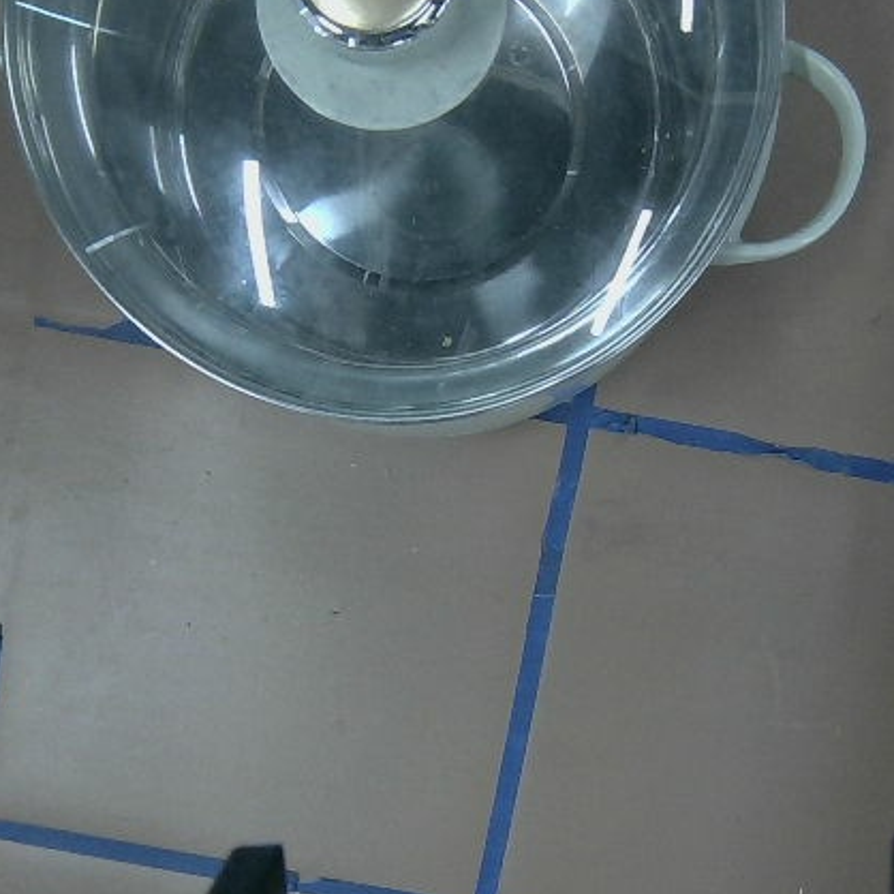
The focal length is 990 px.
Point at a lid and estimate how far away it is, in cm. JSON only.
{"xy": [379, 204], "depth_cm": 40.9}
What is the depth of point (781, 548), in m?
0.456
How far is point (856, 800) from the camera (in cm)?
46.4
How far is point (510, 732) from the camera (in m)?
0.461
